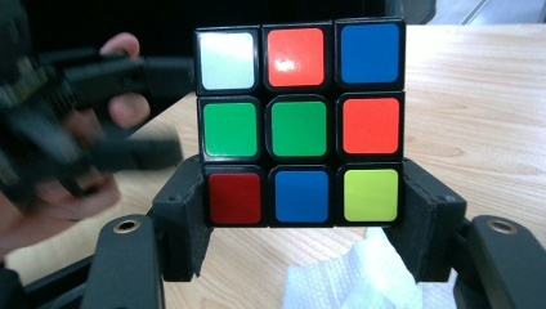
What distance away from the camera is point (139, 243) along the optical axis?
0.060 metres

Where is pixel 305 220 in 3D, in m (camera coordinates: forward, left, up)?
(0.083, -0.010, -0.020)

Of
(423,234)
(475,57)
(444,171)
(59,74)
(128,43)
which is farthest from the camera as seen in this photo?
(475,57)

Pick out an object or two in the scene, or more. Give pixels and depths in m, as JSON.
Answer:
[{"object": "puzzle cube", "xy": [300, 122], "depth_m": 0.080}]

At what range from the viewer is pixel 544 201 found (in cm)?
18.9

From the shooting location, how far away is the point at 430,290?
168 millimetres

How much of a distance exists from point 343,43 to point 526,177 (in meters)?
0.216

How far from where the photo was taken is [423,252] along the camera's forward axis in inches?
2.82

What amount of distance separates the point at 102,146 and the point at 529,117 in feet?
1.066

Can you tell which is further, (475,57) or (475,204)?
(475,57)

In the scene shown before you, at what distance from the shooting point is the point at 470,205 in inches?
7.94

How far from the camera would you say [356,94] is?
77 mm

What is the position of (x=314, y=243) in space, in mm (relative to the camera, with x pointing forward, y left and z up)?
(217, -33, -69)

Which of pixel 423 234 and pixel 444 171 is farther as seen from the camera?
pixel 444 171

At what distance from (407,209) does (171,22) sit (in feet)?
3.426

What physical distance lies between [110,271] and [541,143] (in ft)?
0.980

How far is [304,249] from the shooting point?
0.709 ft

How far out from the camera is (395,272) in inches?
7.13
